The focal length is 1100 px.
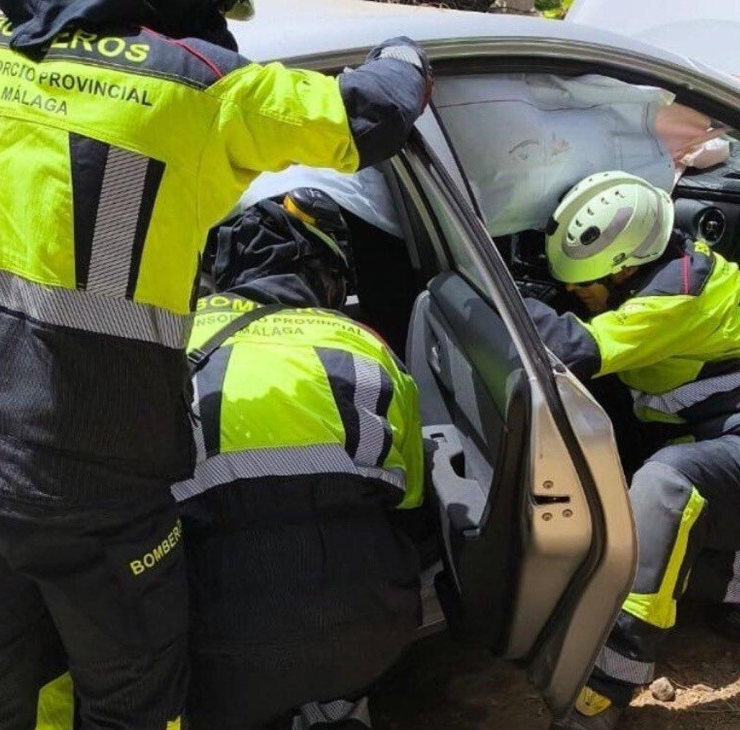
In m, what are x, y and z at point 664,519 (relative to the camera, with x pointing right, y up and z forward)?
(0.75, -0.39, 2.78)

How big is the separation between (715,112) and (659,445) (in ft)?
3.32

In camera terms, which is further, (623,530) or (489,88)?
(489,88)

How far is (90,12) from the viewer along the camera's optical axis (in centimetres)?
188

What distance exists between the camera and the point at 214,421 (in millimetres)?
2255

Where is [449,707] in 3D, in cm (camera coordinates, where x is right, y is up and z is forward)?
(21, -92, 293)

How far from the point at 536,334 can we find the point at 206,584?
0.83m

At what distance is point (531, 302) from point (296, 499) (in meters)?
1.02

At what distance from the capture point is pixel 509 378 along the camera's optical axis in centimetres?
221

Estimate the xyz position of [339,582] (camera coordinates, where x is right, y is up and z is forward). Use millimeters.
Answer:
(-62, -442, 2227)

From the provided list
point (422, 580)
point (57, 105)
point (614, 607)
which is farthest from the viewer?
point (422, 580)

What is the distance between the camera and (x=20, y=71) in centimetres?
191

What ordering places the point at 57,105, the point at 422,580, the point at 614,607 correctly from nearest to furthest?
1. the point at 57,105
2. the point at 614,607
3. the point at 422,580

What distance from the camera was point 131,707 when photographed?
6.77ft

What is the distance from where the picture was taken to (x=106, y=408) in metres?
1.91

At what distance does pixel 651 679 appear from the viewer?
2781 millimetres

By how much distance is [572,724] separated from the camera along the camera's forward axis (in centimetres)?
267

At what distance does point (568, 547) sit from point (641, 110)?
1.75 meters

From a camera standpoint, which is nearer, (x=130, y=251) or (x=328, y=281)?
(x=130, y=251)

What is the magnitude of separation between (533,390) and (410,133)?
0.55 meters

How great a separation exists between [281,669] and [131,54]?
121 cm

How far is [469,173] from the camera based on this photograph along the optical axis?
3183 millimetres
